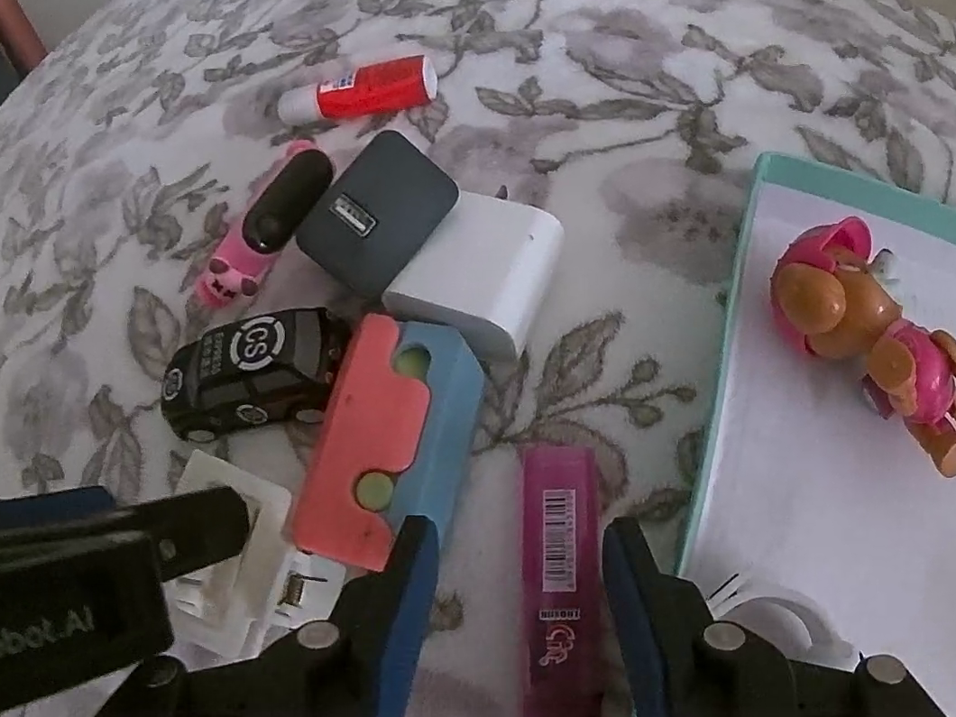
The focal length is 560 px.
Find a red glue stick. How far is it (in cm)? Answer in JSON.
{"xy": [372, 89], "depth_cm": 20.9}
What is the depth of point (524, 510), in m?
0.141
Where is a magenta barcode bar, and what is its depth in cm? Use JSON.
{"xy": [561, 581], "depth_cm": 13.1}
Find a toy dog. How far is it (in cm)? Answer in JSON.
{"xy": [886, 346], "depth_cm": 10.6}
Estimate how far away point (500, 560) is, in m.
0.144
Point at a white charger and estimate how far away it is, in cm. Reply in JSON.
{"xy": [480, 283], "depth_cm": 14.8}
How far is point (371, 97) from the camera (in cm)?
21.2
